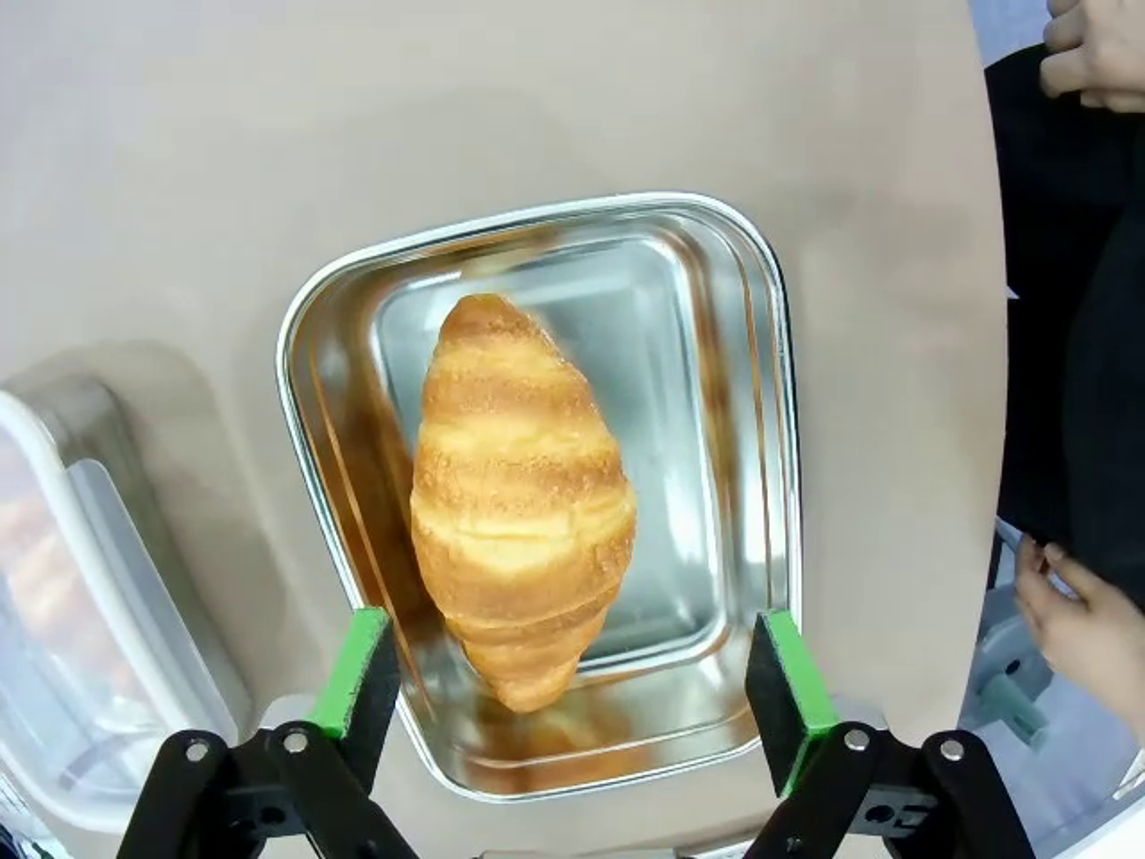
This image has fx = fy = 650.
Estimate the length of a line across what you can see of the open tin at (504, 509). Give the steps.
True size ~ 12.8 cm
Opposite edges: (330, 545), (796, 451)
Size in the image = sqrt((796 - 330)**2 + (545 - 451)**2) = 475 px
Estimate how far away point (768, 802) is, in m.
0.297
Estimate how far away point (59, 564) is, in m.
0.175
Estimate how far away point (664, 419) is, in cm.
21.8
